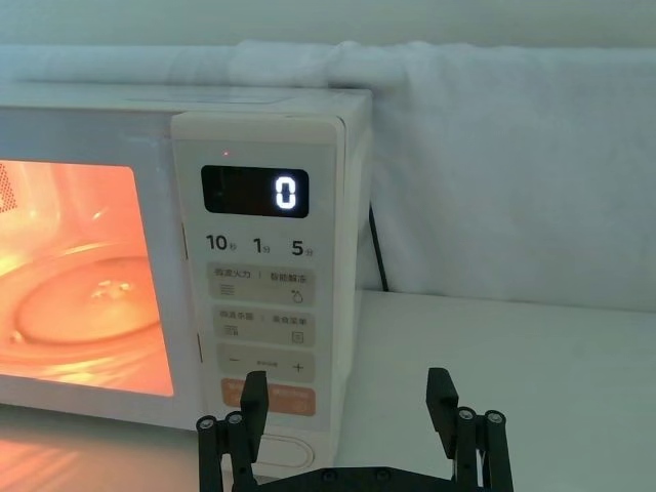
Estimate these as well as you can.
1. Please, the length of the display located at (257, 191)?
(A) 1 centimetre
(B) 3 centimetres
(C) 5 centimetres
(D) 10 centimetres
C
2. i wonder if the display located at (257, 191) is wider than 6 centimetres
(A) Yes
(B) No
B
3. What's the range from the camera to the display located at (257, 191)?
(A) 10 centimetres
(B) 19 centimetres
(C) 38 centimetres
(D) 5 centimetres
B
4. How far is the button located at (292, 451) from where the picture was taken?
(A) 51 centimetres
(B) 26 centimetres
B
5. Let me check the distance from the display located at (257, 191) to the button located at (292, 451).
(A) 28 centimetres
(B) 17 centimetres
B
